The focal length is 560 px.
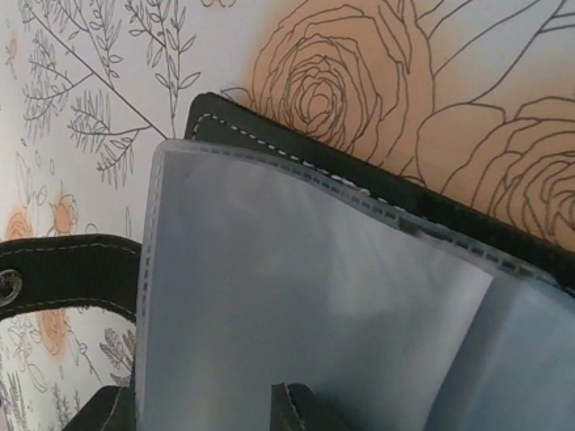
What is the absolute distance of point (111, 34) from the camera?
0.506ft

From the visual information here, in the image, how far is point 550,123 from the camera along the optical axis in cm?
7.1

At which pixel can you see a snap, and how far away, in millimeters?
(4, 287), 125 millimeters

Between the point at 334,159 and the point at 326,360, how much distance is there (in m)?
0.03

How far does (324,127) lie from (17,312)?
0.09m

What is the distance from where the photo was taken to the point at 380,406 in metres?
0.09

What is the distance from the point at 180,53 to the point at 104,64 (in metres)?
0.04

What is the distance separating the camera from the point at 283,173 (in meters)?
0.10

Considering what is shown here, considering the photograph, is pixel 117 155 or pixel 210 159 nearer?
pixel 210 159

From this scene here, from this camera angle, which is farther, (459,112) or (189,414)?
(189,414)

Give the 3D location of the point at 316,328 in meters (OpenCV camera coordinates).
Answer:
(0.004, 0.019, 0.094)

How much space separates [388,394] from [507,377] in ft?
0.06

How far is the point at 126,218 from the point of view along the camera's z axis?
0.490 feet

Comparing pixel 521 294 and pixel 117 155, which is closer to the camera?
pixel 521 294

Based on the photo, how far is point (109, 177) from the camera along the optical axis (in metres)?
0.16

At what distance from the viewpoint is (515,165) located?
0.07 metres

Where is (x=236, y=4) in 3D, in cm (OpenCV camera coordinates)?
(-1.1, -4.3, 11.3)

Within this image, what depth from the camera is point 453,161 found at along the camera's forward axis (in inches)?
3.16
